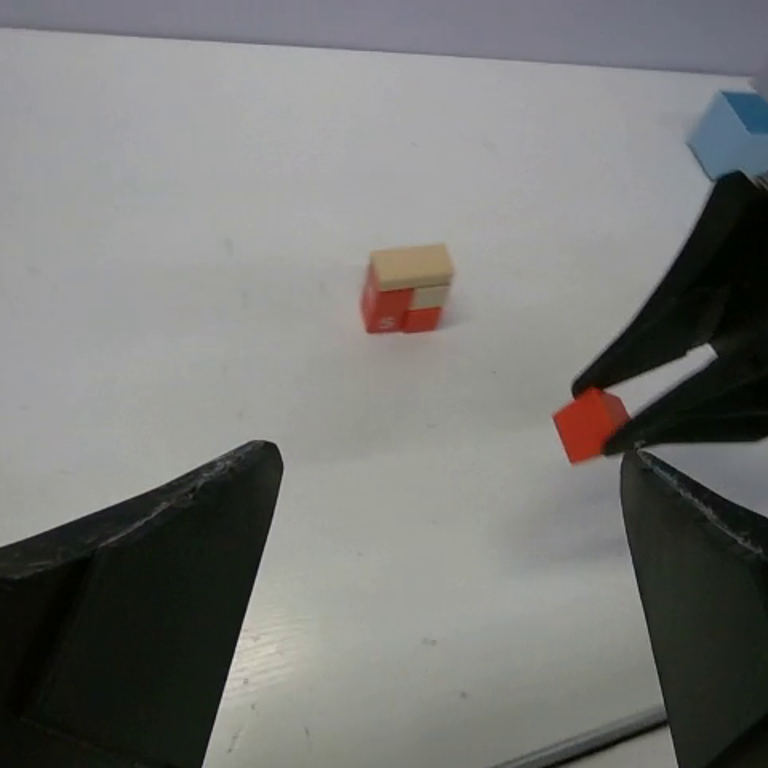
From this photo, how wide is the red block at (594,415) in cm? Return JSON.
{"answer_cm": 3.4}
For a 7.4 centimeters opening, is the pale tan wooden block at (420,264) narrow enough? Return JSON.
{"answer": true}
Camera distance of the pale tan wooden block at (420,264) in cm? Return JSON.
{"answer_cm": 47.4}
